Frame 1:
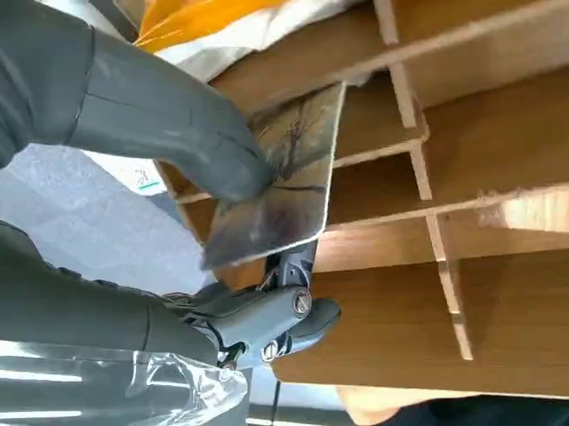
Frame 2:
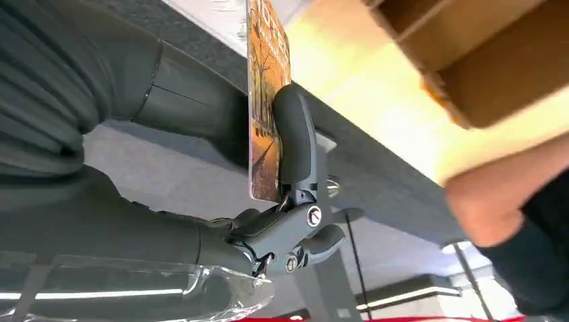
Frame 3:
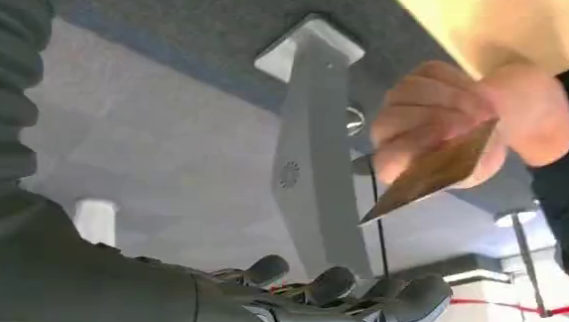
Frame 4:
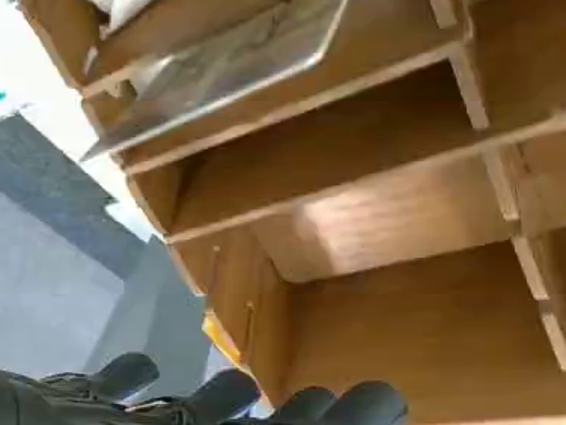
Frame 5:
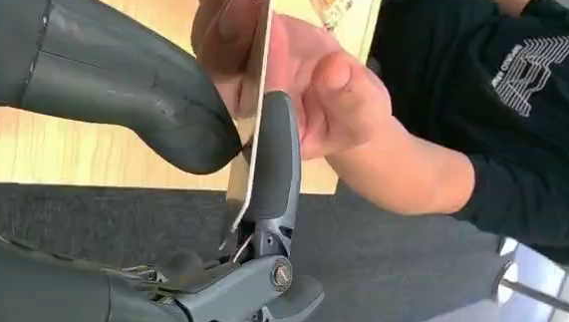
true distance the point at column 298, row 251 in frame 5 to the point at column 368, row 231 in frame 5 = 0.498m
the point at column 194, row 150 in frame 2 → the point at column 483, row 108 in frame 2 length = 1.528m
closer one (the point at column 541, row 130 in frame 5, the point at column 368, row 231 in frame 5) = the point at column 541, row 130 in frame 5
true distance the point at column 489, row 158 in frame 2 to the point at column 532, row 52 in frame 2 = 0.363m
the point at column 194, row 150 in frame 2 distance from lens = 1.591m
